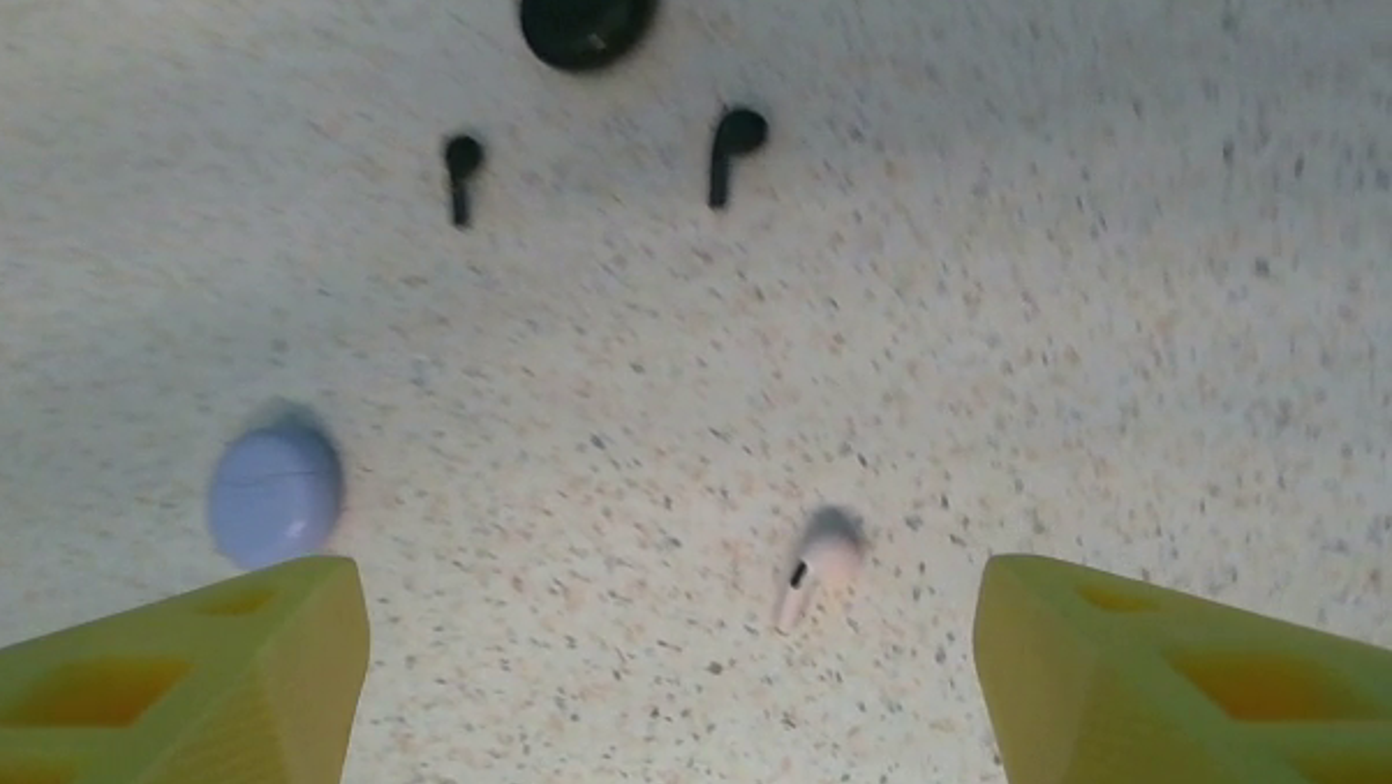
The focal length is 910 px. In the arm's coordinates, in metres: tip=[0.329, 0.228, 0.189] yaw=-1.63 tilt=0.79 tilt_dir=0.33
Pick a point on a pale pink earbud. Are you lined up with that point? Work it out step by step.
Pale pink earbud: at (828, 551)
Going straight down, the gripper lands at: (894, 540)
Offset right in the image ~ -0.018 m
Offset up in the image ~ -0.003 m
Image right, in the arm's axes = (cos(yaw), sin(yaw)) = (cos(-1.63), sin(-1.63)) = (-0.059, -0.998)
Image up, in the arm's axes = (-sin(yaw), cos(yaw)) = (0.998, -0.059)
Move = offset right * image right + offset up * image up = -0.018 * (-0.059, -0.998) + (-0.003) * (0.998, -0.059) = (-0.002, 0.018) m
Goal = tip + move = (0.329, 0.228) + (-0.002, 0.018) = (0.327, 0.246) m
Distance to move = sqrt((-0.002)**2 + 0.018**2) = 0.018 m
Lined up (within 0.02 m)? 0.018 < 0.02, so yes
